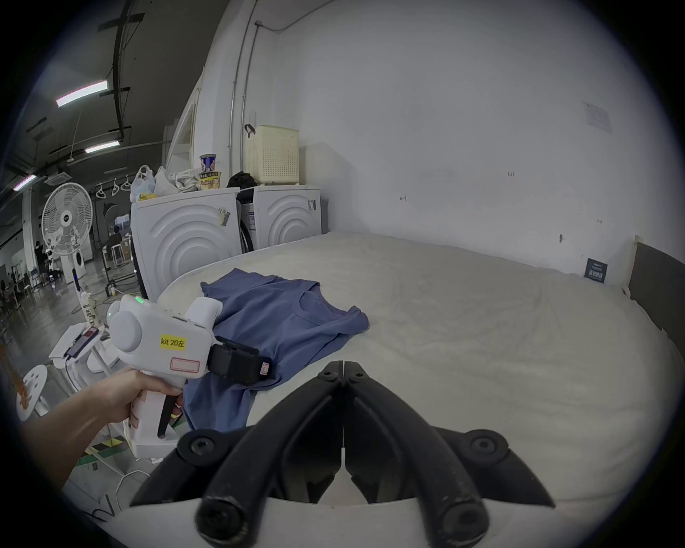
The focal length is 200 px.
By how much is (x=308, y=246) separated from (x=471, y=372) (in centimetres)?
83.7

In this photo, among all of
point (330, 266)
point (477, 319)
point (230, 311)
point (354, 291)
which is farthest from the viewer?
point (330, 266)

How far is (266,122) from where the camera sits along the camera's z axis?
5.422 ft

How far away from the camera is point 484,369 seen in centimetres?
24.3

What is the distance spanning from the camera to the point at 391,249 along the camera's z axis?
2.909 ft

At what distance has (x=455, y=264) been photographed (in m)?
0.70

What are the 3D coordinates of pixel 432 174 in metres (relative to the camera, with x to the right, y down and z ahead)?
(0.521, -0.576, 1.015)

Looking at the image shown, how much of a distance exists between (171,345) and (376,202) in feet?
4.39

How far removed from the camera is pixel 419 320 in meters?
0.38

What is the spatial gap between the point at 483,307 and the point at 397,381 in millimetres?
310

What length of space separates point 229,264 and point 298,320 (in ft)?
1.72

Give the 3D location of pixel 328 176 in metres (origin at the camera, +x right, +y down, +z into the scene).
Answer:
(-0.113, -0.768, 1.479)

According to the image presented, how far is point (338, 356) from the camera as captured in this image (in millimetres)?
302

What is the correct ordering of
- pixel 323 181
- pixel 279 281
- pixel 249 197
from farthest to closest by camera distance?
pixel 323 181 > pixel 249 197 > pixel 279 281

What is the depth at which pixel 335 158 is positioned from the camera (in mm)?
1385

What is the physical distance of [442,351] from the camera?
29.5 cm

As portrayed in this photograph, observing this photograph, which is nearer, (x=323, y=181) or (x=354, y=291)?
(x=354, y=291)

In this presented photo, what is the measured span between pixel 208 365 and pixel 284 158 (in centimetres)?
153.6

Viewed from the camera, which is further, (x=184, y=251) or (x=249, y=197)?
(x=249, y=197)

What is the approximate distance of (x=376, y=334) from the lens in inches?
13.75

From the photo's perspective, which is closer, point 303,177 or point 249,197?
point 249,197

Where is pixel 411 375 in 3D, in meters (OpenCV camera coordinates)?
(0.099, 0.145, 0.259)

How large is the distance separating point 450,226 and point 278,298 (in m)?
1.01
